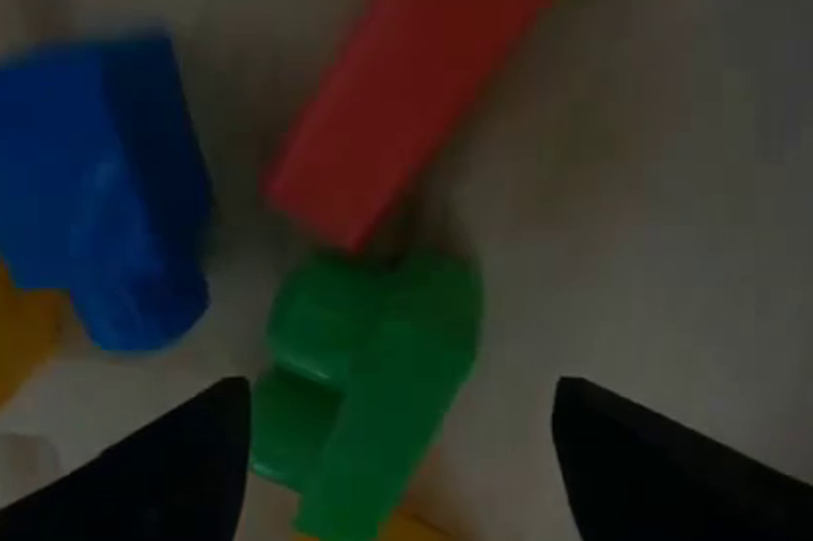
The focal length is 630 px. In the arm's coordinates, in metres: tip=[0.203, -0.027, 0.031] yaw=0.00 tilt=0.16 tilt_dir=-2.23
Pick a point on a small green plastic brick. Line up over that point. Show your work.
Small green plastic brick: pixel (370, 384)
Where the gripper would land: (414, 363)
Error right in the picture ≈ -0.009 m
Error up in the picture ≈ -0.006 m
Picture right, in the arm's axes = (cos(yaw), sin(yaw)) = (cos(0.00), sin(0.00)) = (1.000, 0.000)
Picture up, in the arm's axes = (-sin(yaw), cos(yaw)) = (0.000, 1.000)
Move = error right × picture right + error up × picture up = -0.009 × (1.000, 0.000) + (-0.006) × (0.000, 1.000) = (-0.009, -0.006) m
Goal = tip + move = (0.203, -0.027) + (-0.009, -0.006) = (0.194, -0.033) m
Distance to move = √((-0.009)² + (-0.006)²) = 0.011 m
Lined up before moving (within 0.02 m)? 0.011 < 0.02, so yes
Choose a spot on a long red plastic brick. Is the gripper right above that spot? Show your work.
Long red plastic brick: pixel (409, 71)
Where the gripper would land: (414, 363)
Error right in the picture ≈ -0.003 m
Error up in the picture ≈ 0.052 m
Picture right, in the arm's axes = (cos(yaw), sin(yaw)) = (cos(0.00), sin(0.00)) = (1.000, 0.000)
Picture up, in the arm's axes = (-sin(yaw), cos(yaw)) = (0.000, 1.000)
Move = error right × picture right + error up × picture up = -0.003 × (1.000, 0.000) + 0.052 × (0.000, 1.000) = (-0.003, 0.052) m
Goal = tip + move = (0.203, -0.027) + (-0.003, 0.052) = (0.200, 0.025) m
Distance to move = √((-0.003)² + 0.052²) = 0.052 m
Lined up (within 0.02 m)? 0.052 ≥ 0.02, so no
